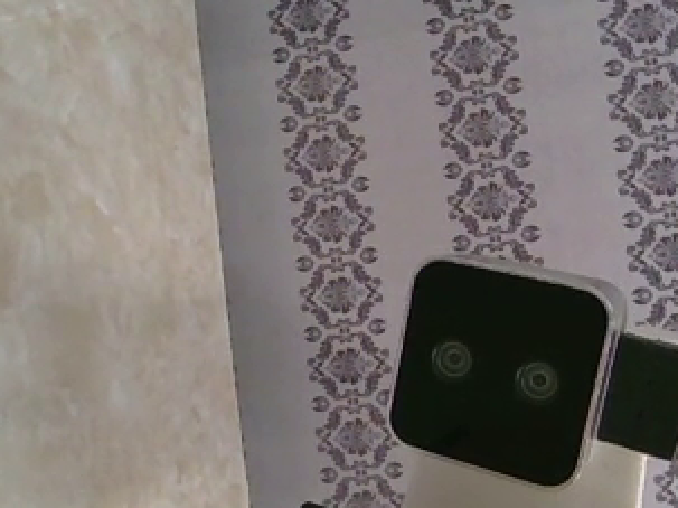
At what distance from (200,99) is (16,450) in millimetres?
358

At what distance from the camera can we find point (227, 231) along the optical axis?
0.76 m

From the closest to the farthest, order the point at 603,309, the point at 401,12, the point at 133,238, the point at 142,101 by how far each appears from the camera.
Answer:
the point at 603,309 → the point at 133,238 → the point at 142,101 → the point at 401,12

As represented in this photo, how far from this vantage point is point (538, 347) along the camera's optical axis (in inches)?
6.92

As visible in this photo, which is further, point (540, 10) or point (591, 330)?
point (540, 10)

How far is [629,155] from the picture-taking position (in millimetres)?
686

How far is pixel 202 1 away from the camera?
0.79m

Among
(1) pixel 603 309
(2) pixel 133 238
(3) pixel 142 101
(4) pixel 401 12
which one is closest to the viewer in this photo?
(1) pixel 603 309

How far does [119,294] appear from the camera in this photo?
1.671 feet

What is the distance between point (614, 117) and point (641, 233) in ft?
0.30

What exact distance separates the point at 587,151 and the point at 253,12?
306mm

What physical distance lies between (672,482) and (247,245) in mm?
392

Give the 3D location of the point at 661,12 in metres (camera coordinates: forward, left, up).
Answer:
(0.687, -0.247, 0.184)

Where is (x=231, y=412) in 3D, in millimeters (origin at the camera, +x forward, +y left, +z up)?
(655, 80, -120)

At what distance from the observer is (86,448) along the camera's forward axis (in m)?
0.45

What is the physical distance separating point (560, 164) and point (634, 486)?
21.71 inches

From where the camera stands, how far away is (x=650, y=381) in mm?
173

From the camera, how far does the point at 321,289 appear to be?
740 mm

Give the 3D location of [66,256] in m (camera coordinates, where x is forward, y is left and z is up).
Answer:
(0.460, 0.142, -0.002)

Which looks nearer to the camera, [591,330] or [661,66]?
[591,330]

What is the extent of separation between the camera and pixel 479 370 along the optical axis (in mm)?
180

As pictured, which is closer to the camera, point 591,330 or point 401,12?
point 591,330

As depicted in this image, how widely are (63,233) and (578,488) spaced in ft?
1.14
